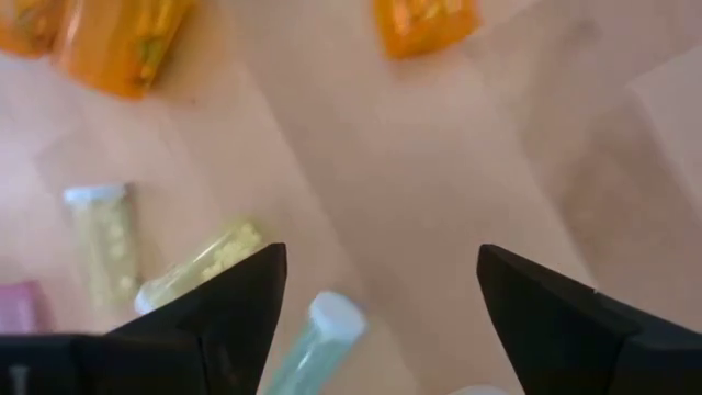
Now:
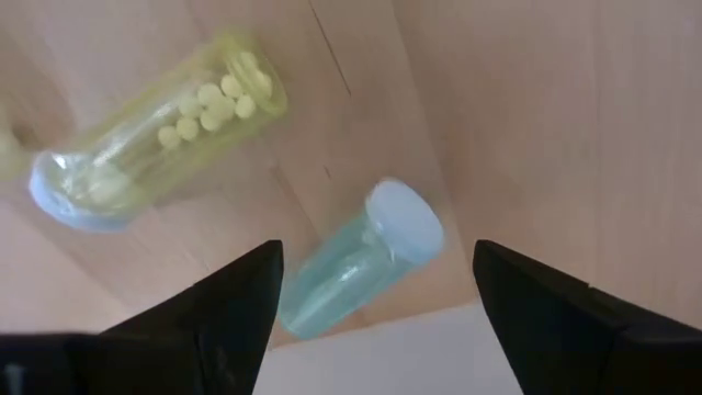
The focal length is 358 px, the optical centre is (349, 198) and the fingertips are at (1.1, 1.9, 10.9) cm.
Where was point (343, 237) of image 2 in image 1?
[299, 345]
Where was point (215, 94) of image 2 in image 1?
[231, 248]
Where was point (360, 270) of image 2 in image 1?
[310, 356]
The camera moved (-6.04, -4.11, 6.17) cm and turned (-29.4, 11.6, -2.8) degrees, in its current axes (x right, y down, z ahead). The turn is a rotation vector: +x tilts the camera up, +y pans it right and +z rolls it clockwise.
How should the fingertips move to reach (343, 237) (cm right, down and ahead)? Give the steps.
Same point in image 1: (299, 345)
Lens distortion: small
With the camera's turn undone = (299, 345) rotated by (29.4, -11.6, 2.8) degrees = (224, 151)
Disparity in x = 224 - 343 = -119 px
Pixels from centre = 224 - 349 = -125 px
Depth = (focal length × move right - pixels from centre × move ahead) / disparity = (358 × (-6.04) - (-125) × 6.17) / (-119) = (-2162.32 - (-771.25)) / (-119) = -1391.07 / (-119) = 11.7 cm
Right of the camera = (x - centre x) × depth / focal length = (343 - 349) × 11.7 / 358 = -0.2 cm
Down from the camera = (y - centre y) × depth / focal length = (237 - 198) × 11.7 / 358 = 1.3 cm
Offset = (right, down, depth) - fingertips = (-0.2, 1.3, 11.7) - (1.1, 1.9, 10.9) = (-1.3, -0.6, 0.8) cm
If I closed now, would that point be between the fingertips? maybe
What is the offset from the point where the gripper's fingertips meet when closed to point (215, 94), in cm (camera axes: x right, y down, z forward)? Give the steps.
Same point in image 1: (231, 248)
Lens distortion: small
With the camera's turn undone = (231, 248) rotated by (29.4, -11.6, 2.8) degrees = (132, 43)
Disparity in x = 132 - 215 = -83 px
Pixels from centre = 132 - 349 = -217 px
Depth = (focal length × move right - pixels from centre × move ahead) / disparity = (358 × (-6.04) - (-217) × 6.17) / (-83) = (-2162.32 - (-1338.89)) / (-83) = -823.43 / (-83) = 9.9 cm
Right of the camera = (x - centre x) × depth / focal length = (215 - 349) × 9.9 / 358 = -3.7 cm
Down from the camera = (y - centre y) × depth / focal length = (94 - 198) × 9.9 / 358 = -2.9 cm
Offset = (right, down, depth) - fingertips = (-3.7, -2.9, 9.9) - (1.1, 1.9, 10.9) = (-4.8, -4.8, -1.0) cm
If I closed now, would that point be between the fingertips? no
